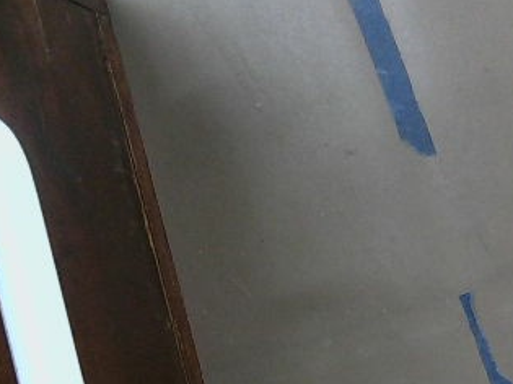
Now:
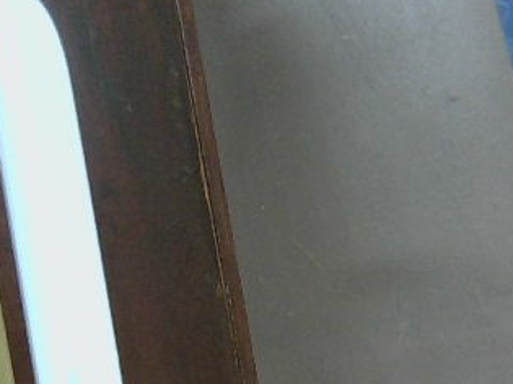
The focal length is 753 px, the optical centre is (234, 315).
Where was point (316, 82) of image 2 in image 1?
[237, 143]
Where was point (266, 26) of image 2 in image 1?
[191, 98]
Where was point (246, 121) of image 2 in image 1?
[181, 178]
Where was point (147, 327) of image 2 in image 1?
[107, 362]
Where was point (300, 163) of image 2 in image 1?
[229, 212]
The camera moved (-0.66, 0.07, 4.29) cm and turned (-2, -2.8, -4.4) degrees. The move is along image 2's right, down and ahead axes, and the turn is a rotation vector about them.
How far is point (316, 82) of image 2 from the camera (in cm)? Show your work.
Match in image 1: (237, 143)
Lens distortion: small
Without the rotation = (237, 143) rotated by (2, 2.8, 4.4) degrees = (288, 117)
Shift in y = 117 − 82 = 35 px
Pixels from centre = 117 − 315 = -198 px
Depth = (focal length × move down − pixels from centre × move ahead) ÷ shift = (753 × 0.07 − (-198) × 4.29) ÷ 35 = (52.71 − (-849.42)) ÷ 35 = 902.13 ÷ 35 = 25.8 cm
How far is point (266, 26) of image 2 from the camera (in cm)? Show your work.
Match in image 1: (191, 98)
Lens distortion: small
Without the rotation = (191, 98) rotated by (2, 2.8, 4.4) degrees = (245, 68)
Shift in y = 68 − 26 = 42 px
Pixels from centre = 68 − 315 = -247 px
Depth = (focal length × move down − pixels from centre × move ahead) ÷ shift = (753 × 0.07 − (-247) × 4.29) ÷ 42 = (52.71 − (-1059.63)) ÷ 42 = 1112.34 ÷ 42 = 26.5 cm
